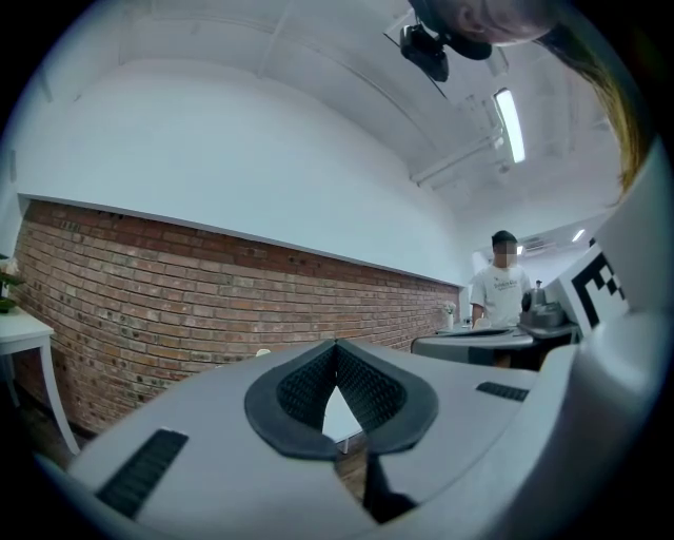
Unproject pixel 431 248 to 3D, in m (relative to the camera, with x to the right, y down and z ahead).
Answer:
(1.222, -0.240, 1.862)

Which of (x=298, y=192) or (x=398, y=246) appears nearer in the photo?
(x=298, y=192)

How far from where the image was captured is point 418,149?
1932 millimetres

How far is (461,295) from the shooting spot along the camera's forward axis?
2.642 meters

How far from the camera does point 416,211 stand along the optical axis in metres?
1.832

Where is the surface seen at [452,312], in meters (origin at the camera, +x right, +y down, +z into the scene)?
(1.600, 0.630, 1.865)

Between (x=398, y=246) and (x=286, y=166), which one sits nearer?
(x=286, y=166)

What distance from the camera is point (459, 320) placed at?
252.3 cm

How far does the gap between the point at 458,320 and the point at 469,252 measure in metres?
1.449

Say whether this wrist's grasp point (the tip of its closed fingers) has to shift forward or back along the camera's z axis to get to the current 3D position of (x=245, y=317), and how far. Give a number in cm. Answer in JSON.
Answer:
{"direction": "forward", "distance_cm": 64.3}

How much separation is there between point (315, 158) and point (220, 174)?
26.73 inches

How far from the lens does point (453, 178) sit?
2.367 metres

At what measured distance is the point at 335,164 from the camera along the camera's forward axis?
45.60 inches

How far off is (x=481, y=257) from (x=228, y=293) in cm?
427.4

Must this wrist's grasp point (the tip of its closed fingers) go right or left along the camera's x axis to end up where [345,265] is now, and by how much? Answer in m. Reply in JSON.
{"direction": "right", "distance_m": 0.066}

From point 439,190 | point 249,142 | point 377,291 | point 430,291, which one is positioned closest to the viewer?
point 249,142

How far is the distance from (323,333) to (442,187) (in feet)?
11.041

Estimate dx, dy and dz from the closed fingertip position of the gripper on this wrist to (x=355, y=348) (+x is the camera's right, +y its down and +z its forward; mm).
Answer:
(4, -2, -17)

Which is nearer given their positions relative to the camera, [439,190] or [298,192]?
[298,192]

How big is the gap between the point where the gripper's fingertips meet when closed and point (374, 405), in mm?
49

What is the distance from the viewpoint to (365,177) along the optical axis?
53.53 inches

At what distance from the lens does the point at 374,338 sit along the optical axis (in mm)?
1215

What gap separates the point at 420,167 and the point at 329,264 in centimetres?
242.8

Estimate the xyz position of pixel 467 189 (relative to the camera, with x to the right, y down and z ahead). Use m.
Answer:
(2.707, -1.610, 2.548)

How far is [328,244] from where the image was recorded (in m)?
0.967

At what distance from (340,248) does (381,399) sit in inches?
38.20

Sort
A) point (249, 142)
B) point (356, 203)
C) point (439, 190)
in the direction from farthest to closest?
point (439, 190), point (356, 203), point (249, 142)
